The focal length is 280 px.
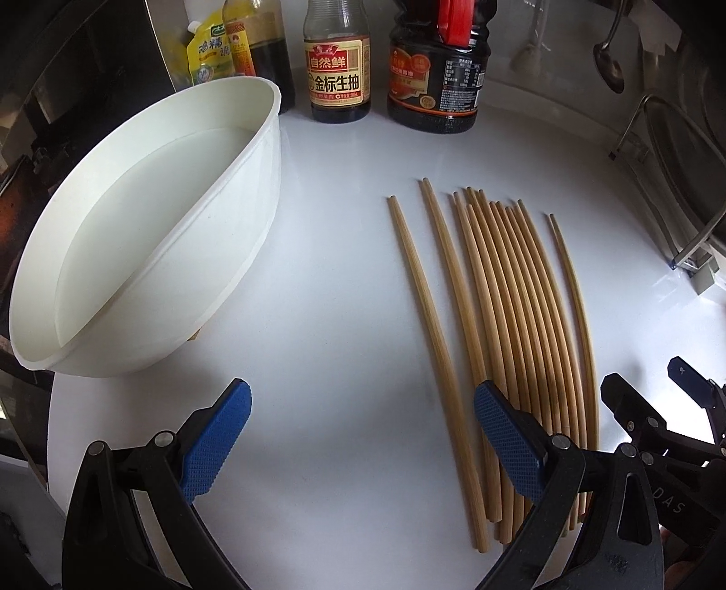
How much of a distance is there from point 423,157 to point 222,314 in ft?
0.688

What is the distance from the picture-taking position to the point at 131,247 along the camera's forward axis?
157mm

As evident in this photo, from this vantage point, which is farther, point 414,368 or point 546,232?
point 546,232

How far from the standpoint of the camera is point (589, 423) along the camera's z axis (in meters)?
0.121

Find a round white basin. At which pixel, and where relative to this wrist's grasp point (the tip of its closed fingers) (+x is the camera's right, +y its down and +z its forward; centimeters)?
[150, 226], offset (-16.6, -9.5, 3.4)

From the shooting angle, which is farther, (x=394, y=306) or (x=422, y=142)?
(x=422, y=142)

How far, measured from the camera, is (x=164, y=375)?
0.142 metres

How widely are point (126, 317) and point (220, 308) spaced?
0.079 metres

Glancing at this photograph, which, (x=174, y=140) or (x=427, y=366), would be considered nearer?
(x=427, y=366)

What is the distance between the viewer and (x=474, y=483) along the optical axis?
11.5 cm

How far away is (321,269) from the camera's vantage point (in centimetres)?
17.3

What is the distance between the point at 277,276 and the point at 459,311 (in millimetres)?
114

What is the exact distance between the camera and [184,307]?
11.6 centimetres

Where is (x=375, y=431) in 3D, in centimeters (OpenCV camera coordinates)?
(0.6, 6.5, 13.1)

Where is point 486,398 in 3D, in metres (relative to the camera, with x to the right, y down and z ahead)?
(0.049, 0.038, 0.099)

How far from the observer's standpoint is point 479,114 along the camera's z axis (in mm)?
274

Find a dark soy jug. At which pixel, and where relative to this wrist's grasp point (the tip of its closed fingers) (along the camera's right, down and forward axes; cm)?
[435,73], offset (6.5, -24.2, 5.1)

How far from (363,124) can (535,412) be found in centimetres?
29.8

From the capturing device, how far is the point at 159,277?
0.089m
